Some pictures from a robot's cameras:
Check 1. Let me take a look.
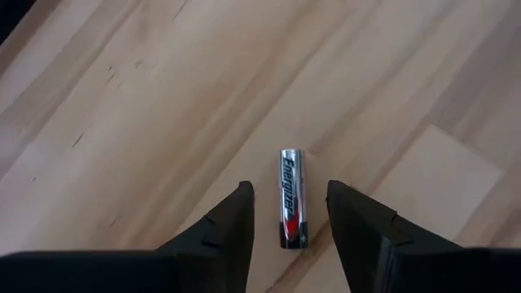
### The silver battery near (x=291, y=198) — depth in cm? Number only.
13.4

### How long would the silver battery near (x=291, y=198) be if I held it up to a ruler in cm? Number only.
5.0

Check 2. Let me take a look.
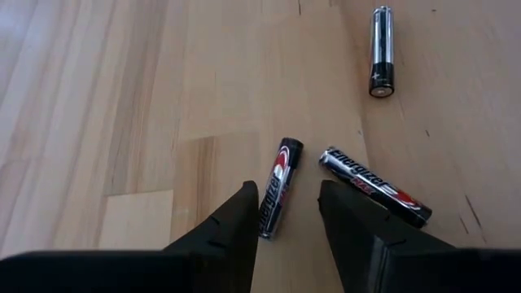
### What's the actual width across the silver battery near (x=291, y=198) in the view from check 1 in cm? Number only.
1.2

